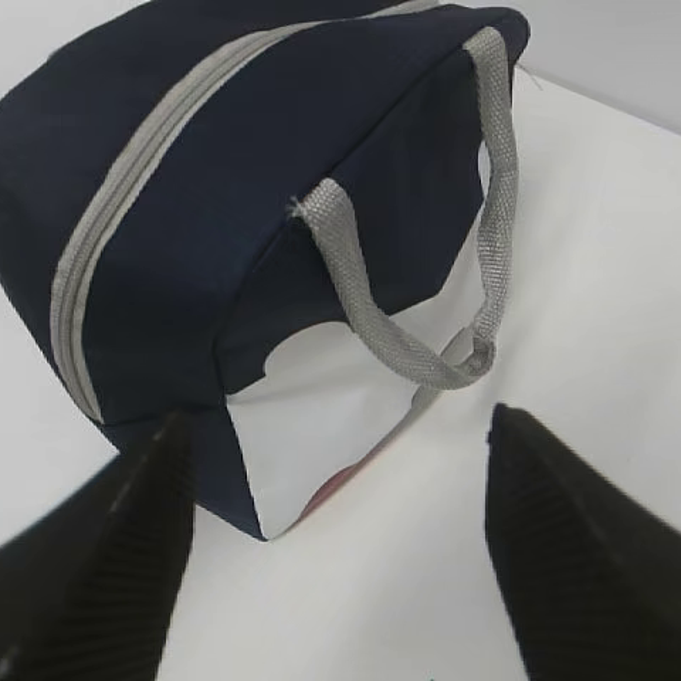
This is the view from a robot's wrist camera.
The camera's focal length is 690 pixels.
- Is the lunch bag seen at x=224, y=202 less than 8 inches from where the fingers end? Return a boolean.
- True
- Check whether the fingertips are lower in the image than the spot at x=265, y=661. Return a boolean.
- False
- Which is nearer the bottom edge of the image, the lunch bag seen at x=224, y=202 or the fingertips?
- The fingertips
